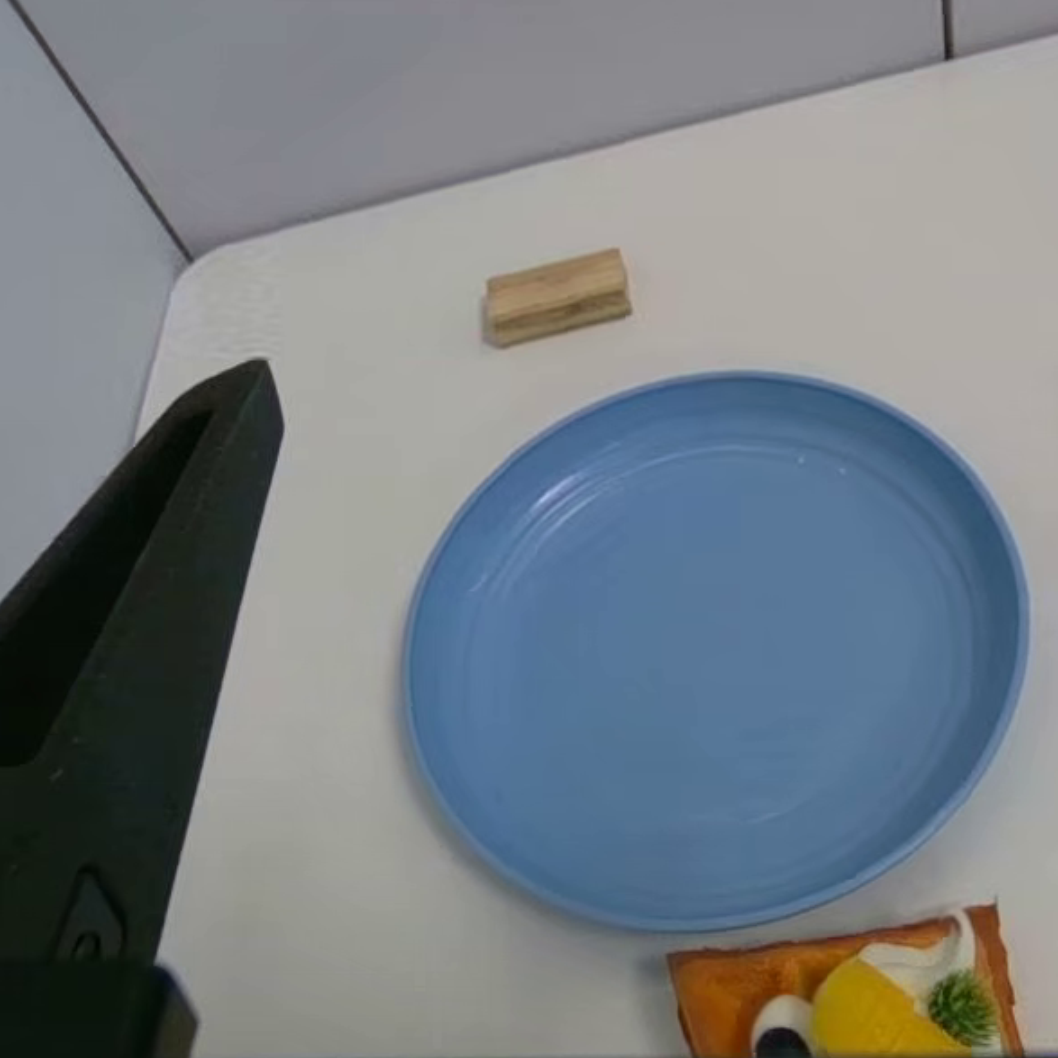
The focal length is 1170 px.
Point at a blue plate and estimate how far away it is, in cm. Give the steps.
Position in the image: (718, 615)
Edges: (406, 651), (1024, 651)
Size in pixels = 1024 - 406 = 618 px
Real size ≈ 19.6 cm
Depth = focal length × real size / size in pixels = 1170 × 19.6 / 618 = 37.1 cm
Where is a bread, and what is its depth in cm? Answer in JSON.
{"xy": [725, 979], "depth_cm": 29.5}
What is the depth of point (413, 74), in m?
0.551
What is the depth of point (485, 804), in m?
0.358
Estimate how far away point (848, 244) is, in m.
0.502
